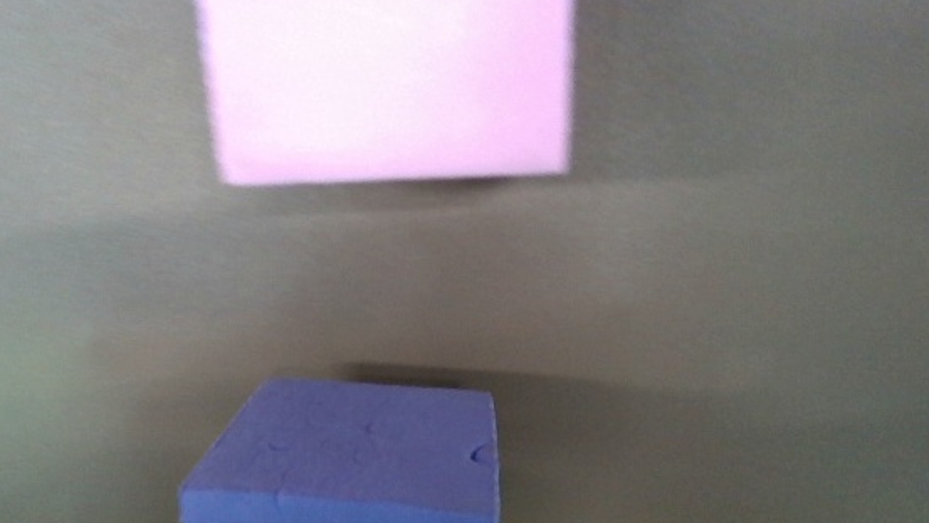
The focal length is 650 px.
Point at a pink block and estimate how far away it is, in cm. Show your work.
Position in the image: (382, 47)
Endpoints: (202, 49), (570, 49)
Apparent span = 570 − 202 = 368 px
Physical span ≈ 6.2 cm
Distance from the camera = focal length × physical span / apparent span = 650 × 6.2 / 368 = 11.0 cm
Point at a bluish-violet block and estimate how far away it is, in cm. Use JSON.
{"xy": [341, 510], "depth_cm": 11.3}
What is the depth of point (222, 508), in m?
0.116
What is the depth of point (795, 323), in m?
0.173
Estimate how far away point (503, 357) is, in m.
0.191
